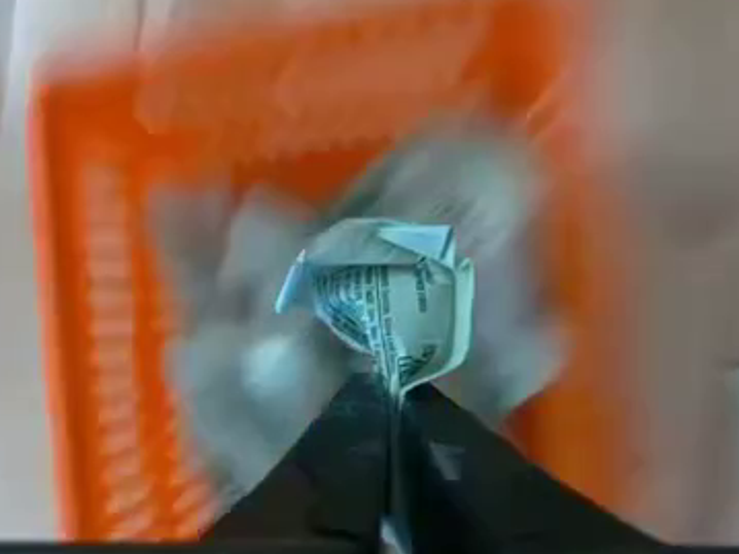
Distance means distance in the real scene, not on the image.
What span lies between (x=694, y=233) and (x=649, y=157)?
0.024 meters

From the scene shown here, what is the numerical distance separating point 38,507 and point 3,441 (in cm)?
2.5

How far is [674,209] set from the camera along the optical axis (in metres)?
0.182

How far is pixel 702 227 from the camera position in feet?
0.594

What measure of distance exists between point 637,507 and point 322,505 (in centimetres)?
14.3

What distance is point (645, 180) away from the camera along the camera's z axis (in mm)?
184

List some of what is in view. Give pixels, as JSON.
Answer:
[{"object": "small orange perforated plastic bin", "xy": [93, 312]}]

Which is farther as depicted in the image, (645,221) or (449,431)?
(645,221)

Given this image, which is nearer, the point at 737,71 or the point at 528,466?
the point at 528,466

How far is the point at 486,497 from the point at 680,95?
15.3 cm

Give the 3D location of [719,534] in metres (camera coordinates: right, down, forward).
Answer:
(0.091, 0.067, 0.175)

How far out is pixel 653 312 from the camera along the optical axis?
18.2 cm

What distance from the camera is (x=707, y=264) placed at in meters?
0.180

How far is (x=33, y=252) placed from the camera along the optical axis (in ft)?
0.702

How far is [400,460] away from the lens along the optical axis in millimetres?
100

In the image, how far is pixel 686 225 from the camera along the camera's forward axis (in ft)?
0.596

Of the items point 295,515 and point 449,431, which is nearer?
point 295,515

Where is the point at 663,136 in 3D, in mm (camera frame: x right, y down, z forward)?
(79, -38, 184)
